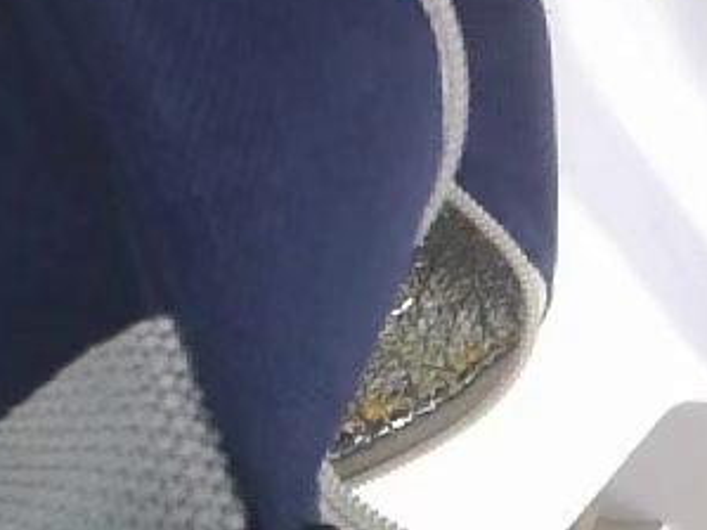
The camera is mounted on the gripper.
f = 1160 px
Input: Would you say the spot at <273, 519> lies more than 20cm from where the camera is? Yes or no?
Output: no
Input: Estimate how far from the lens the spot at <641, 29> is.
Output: Looking through the camera, the spot at <641, 29> is about 52.7cm away.
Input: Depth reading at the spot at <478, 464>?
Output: Seen from the camera, the spot at <478, 464> lies at a depth of 42.5cm.
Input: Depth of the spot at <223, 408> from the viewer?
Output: The camera is separated from the spot at <223, 408> by 10.5cm.
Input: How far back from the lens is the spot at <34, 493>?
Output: Relative to the camera, the spot at <34, 493> sits at a depth of 10.1cm.
